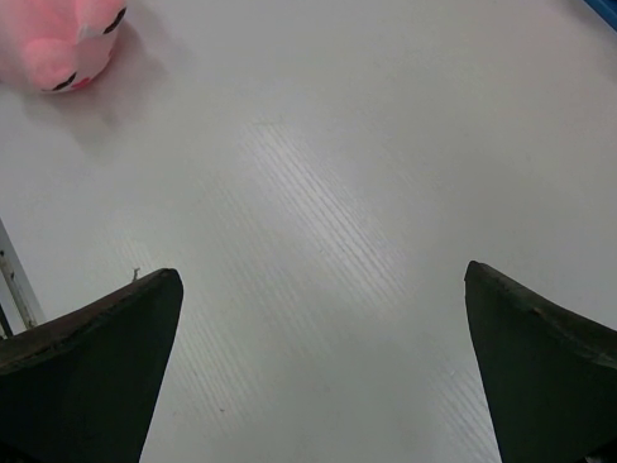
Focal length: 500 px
Which sits further from the lens, the point at [302, 334] or the point at [96, 430]?
Answer:
The point at [302, 334].
How far is the point at [580, 130] from where the picture was taken?
Answer:
Approx. 34.1 cm.
How much distance lies between the point at [272, 357] and the point at [304, 158], point to point?
Answer:
Approx. 14.4 cm.
I'd like the distance from the camera to the point at [369, 89].
Answer:
Approx. 38.2 cm.
Tell me the distance from the viewpoint to the point at [272, 357].
Answer:
Approx. 33.5 cm.
In this photo, does the point at [304, 158] lie less than 87 cm from the point the shot was taken from? (yes/no)
Answer:
Yes.
Distance from camera to the point at [519, 200]: does it exceed 20 cm? (yes/no)
Answer:
Yes.
